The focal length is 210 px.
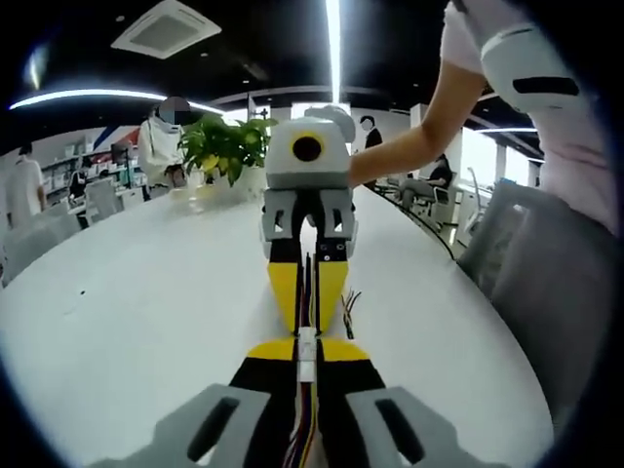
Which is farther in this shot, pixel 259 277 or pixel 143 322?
pixel 259 277

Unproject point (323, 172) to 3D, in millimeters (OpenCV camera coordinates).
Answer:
(11, -62, 174)

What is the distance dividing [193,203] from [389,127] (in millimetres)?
5591

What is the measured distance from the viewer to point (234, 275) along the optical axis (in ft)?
0.867

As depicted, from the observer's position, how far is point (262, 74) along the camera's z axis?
127.29 inches

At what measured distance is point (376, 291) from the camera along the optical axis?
0.237 metres

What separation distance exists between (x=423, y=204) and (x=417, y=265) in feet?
11.989

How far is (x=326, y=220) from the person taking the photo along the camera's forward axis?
0.173 meters

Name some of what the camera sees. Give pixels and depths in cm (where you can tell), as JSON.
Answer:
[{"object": "standing person", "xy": [161, 136], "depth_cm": 101.1}, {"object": "potted plant", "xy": [226, 147], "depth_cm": 54.3}, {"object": "white round table", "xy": [126, 292]}, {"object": "white JST connector", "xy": [306, 344], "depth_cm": 11.5}]

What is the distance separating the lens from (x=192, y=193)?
56.1cm

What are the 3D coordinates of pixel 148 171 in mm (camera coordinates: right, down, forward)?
(-1070, -469, 985)

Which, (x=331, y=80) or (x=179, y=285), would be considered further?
(x=331, y=80)

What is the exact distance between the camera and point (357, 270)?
11.11 inches

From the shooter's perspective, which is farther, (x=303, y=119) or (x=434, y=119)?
(x=434, y=119)

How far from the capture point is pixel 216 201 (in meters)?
0.615

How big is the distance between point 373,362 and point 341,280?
80 mm

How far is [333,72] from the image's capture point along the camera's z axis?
2.913 metres

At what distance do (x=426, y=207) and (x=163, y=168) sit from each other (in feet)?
12.470
